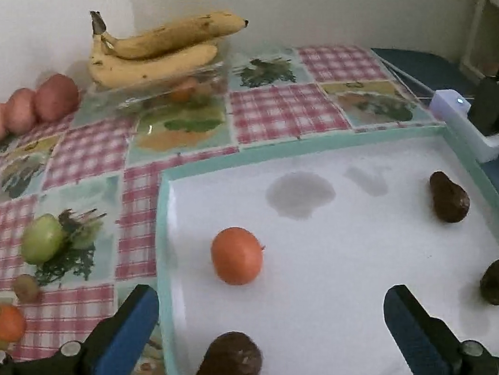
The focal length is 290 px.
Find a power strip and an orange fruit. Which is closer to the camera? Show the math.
Power strip: at (467, 123), depth ≈ 28.8 cm
Orange fruit: at (236, 256), depth ≈ 18.4 cm
Comparison: 18.4 < 28.8
Answer: orange fruit
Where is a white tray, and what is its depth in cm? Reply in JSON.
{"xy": [366, 147], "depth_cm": 26.8}
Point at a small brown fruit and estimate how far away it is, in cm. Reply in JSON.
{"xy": [27, 287], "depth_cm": 18.4}
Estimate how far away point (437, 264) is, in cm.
20.9
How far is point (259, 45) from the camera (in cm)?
44.2
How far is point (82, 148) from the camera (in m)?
0.307
